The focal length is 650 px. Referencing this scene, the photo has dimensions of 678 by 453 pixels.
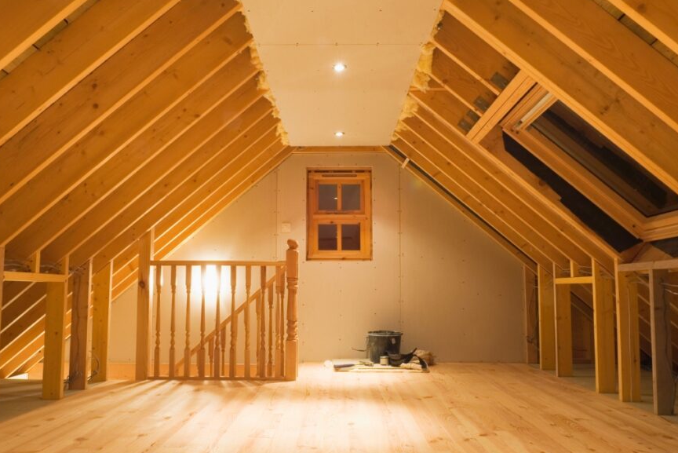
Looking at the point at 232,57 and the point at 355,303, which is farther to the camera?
the point at 355,303

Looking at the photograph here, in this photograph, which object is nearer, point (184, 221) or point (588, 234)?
point (588, 234)

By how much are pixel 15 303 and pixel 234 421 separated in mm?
2072

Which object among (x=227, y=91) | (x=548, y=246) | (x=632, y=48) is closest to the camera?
(x=632, y=48)

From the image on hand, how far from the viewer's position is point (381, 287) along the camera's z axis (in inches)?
282

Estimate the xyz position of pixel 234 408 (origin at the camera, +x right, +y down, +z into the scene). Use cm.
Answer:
(-69, 120, 427)

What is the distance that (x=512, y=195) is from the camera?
5.43m

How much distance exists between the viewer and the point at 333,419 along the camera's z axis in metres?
3.92

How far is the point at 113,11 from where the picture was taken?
2.88 m

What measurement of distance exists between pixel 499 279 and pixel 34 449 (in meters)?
5.17

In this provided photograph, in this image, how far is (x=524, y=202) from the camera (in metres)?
5.21

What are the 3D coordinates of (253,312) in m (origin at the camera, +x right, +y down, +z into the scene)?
(-0.92, 0.93, 7.00)

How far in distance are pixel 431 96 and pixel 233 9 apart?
1789 mm

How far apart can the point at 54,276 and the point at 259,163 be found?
2665 mm

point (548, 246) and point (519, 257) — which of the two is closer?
point (548, 246)

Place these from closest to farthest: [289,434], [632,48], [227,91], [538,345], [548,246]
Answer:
[632,48] < [289,434] < [227,91] < [548,246] < [538,345]

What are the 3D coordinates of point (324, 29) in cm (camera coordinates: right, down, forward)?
(-8, -106, 350)

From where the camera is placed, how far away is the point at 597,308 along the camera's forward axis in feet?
16.1

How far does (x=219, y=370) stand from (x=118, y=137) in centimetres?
305

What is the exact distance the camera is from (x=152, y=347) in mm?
7009

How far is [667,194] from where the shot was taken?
161 inches

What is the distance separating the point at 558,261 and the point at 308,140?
2505 mm

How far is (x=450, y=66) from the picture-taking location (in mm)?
4144
